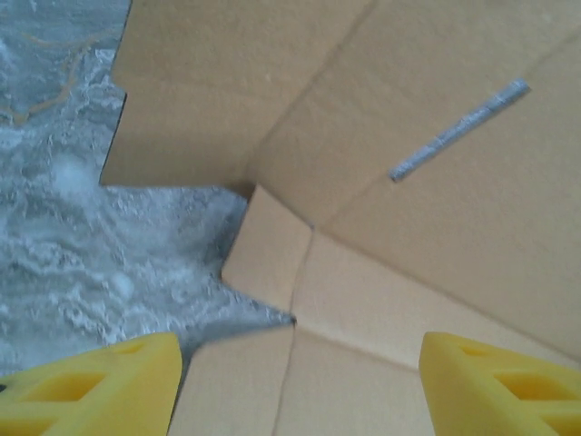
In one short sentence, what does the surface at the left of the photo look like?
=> It is a grey-blue surface with a pale, marble-like pattern.
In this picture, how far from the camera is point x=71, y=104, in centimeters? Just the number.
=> 15.2
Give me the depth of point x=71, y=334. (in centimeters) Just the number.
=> 12.8
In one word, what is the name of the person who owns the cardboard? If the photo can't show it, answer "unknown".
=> Unknown
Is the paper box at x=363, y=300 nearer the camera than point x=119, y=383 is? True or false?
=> false
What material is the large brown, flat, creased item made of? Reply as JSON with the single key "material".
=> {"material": "cardboard"}
